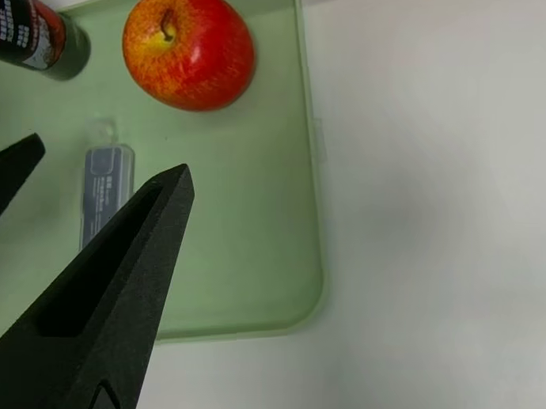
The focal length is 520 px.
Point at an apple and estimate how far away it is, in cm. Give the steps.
Location: (188, 42)
Edges: (149, 93), (228, 4)
Apparent span = √((228 − 149)² + (93 − 4)²) = 119 px
True span ≈ 7.4 cm
Depth = focal length × true span / apparent span = 520 × 7.4 / 119 = 32.3 cm
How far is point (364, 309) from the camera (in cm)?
32.7
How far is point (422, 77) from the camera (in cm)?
33.9
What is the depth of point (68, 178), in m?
0.400
